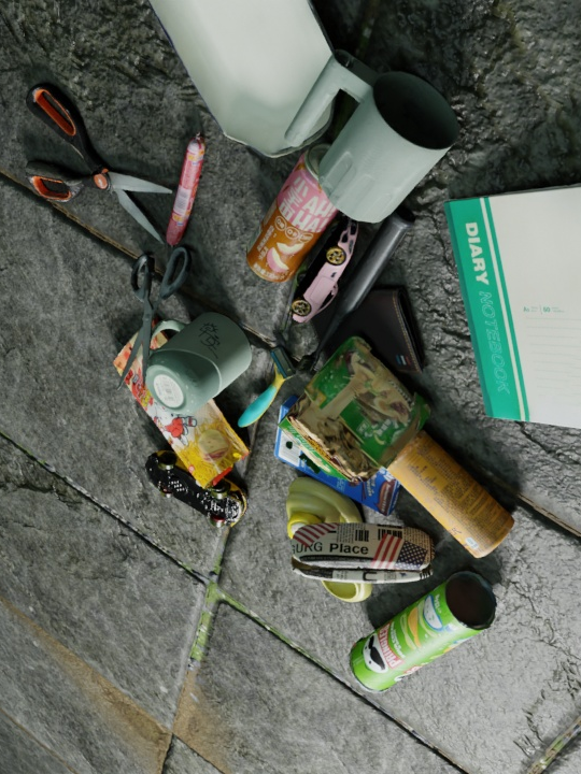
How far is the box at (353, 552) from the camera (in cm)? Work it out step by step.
Edge pixels: (291, 548), (434, 555)
Physical size across the line of sight ≈ 16.2 cm
Apparent size = √((434 − 291)² + (555 − 548)²) = 143 px
Focal length ≈ 990 px
Distance = focal length × physical size ÷ apparent size = 990 × 16.2 ÷ 143 = 112.2 cm
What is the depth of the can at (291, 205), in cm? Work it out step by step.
Edge pixels: (328, 145), (253, 271)
Physical size across the line of sight ≈ 14.2 cm
Apparent size = √((328 − 253)² + (271 − 145)²) = 147 px
Distance = focal length × physical size ÷ apparent size = 990 × 14.2 ÷ 147 = 95.6 cm
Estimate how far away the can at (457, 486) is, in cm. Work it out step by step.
Edge pixels: (403, 447), (500, 543)
Physical size across the line of sight ≈ 14.3 cm
Apparent size = √((500 − 403)² + (543 − 447)²) = 136 px
Distance = focal length × physical size ÷ apparent size = 990 × 14.3 ÷ 136 = 104.1 cm
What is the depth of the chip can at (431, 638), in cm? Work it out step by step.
Edge pixels: (356, 679), (491, 585)
Physical size across the line of sight ≈ 19.6 cm
Apparent size = √((491 − 356)² + (679 − 585)²) = 165 px
Distance = focal length × physical size ÷ apparent size = 990 × 19.6 ÷ 165 = 117.6 cm
